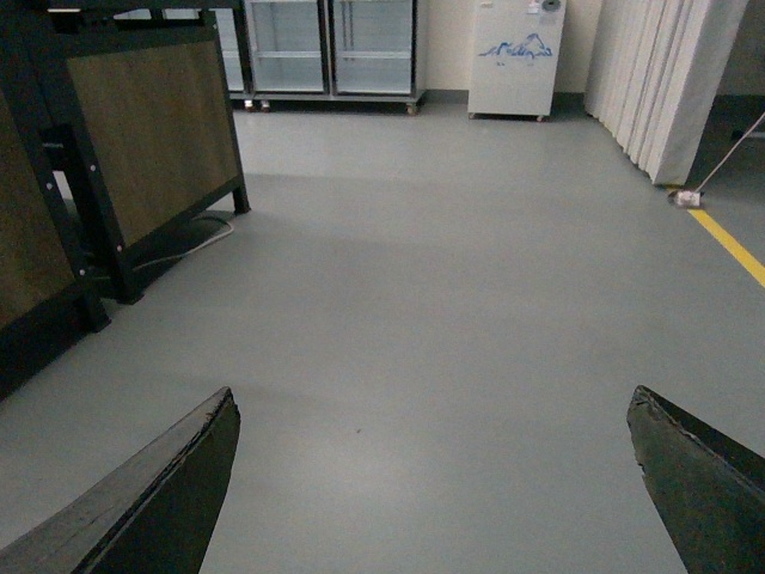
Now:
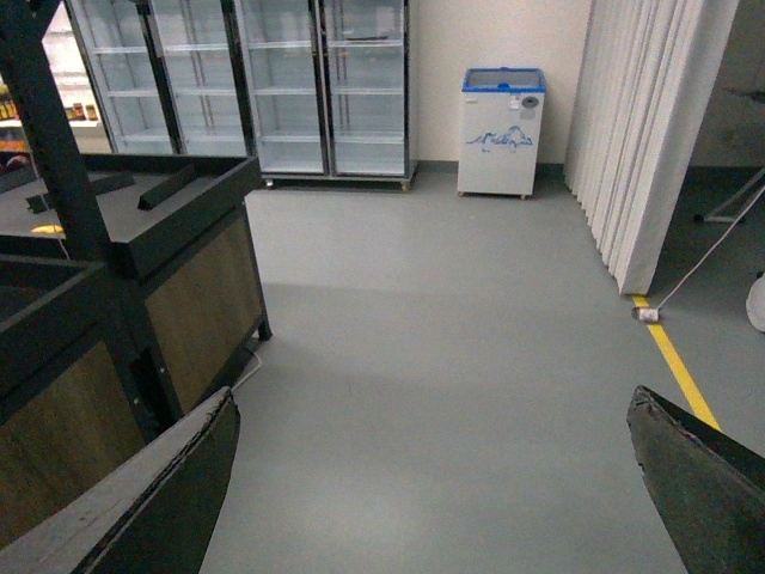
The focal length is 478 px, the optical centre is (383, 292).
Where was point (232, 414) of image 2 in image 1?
on the gripper
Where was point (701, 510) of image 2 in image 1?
on the gripper
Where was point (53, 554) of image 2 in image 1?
on the gripper
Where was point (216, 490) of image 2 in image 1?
on the gripper
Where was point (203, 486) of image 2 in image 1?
on the gripper
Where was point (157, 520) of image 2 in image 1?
on the gripper
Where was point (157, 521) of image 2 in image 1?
on the gripper
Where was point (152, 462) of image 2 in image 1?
on the gripper
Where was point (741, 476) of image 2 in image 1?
on the gripper
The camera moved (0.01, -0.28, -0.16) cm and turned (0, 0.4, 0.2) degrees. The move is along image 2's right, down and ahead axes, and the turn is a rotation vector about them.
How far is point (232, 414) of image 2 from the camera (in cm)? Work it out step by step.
Same point in image 1: it moves with the camera, so can't triangulate
Depth ≈ 9.7 cm
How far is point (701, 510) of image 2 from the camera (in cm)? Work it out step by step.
Same point in image 1: it moves with the camera, so can't triangulate
Depth ≈ 7.9 cm
